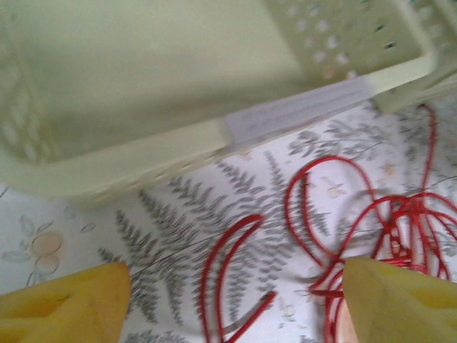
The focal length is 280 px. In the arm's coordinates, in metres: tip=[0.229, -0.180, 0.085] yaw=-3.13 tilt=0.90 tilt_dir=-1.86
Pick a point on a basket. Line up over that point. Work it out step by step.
Basket: at (126, 96)
Spot straight below the gripper: (193, 279)
Error right in the image ≈ -0.050 m
Error up in the image ≈ 0.105 m
Image right, in the arm's axes = (cos(yaw), sin(yaw)) = (cos(-3.13), sin(-3.13)) = (-1.000, -0.012)
Image up, in the arm's axes = (-sin(yaw), cos(yaw)) = (0.012, -1.000)
Move = error right × image right + error up × image up = -0.050 × (-1.000, -0.012) + 0.105 × (0.012, -1.000) = (0.051, -0.104) m
Goal = tip + move = (0.229, -0.180) + (0.051, -0.104) = (0.280, -0.284) m
Length of the move = √(0.051² + (-0.104)²) = 0.116 m
Lined up already (within 0.02 m)? 0.116 ≥ 0.02, so no
